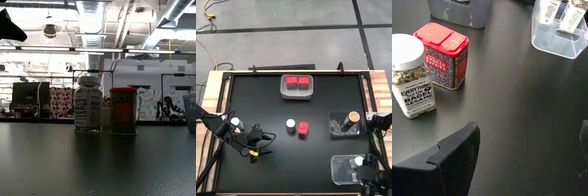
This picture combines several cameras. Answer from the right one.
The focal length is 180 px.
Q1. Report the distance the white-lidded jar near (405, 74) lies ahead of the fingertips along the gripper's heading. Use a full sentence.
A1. Depth-wise, along the approach, the white-lidded jar near (405, 74) lies in front of the fingers by 87 mm.

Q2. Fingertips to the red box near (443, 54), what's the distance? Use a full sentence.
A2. The gap between the jaw tips and the red box near (443, 54) is about 183 mm.

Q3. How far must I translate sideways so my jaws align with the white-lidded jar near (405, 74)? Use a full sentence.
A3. The side-to-side move that centers the gripper on the white-lidded jar near (405, 74) is 125 mm to the left.

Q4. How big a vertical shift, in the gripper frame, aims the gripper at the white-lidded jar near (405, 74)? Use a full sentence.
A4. In the end effector frame, the vertical misalignment between the approach axis and the white-lidded jar near (405, 74) is 18 mm up.

